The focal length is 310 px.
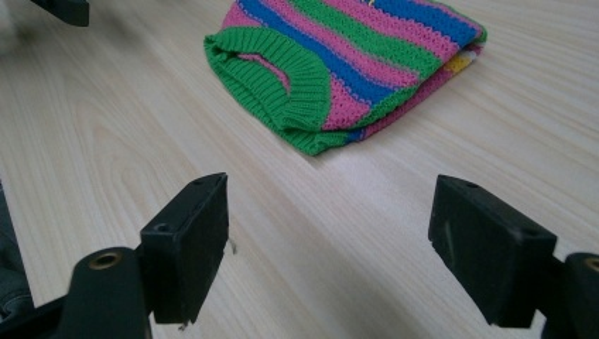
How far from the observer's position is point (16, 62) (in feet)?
0.936

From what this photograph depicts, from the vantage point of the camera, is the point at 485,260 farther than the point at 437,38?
No

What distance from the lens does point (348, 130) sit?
6.78 inches

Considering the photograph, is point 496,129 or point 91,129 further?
point 91,129

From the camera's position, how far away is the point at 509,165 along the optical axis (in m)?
0.153

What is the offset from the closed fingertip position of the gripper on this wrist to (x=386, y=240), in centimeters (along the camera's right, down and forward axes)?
(3.2, 2.7, 3.3)

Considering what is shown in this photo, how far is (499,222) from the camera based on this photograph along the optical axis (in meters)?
0.069

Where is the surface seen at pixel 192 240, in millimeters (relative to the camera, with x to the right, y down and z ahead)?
(-24, 16, 71)

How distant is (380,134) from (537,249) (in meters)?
0.118

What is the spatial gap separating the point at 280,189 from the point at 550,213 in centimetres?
12.8

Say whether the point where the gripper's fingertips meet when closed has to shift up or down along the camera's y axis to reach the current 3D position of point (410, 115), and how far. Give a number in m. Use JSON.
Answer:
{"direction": "up", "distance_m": 0.038}

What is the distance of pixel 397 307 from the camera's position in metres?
0.130

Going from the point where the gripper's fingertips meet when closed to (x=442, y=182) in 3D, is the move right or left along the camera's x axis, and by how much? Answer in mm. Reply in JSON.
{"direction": "right", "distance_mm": 34}

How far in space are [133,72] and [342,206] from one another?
204mm

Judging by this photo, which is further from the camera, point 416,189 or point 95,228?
point 95,228

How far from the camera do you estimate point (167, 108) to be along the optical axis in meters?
0.218

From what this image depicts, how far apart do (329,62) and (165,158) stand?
0.119 metres

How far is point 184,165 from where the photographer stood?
0.189 metres

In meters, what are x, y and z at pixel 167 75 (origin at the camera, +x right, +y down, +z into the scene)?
(-0.102, -0.073, 0.237)

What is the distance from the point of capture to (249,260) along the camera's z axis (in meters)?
0.152

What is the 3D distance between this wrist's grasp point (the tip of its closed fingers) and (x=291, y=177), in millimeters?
61

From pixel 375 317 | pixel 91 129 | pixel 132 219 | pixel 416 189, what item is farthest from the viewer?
pixel 91 129

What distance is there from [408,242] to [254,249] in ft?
0.244

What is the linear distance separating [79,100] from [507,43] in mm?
311

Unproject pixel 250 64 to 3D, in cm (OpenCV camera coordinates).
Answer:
(-3.4, -7.3, 21.3)

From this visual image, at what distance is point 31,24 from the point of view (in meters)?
0.320

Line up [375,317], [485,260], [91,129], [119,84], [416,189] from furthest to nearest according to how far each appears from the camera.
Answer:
[119,84] > [91,129] > [416,189] > [375,317] > [485,260]
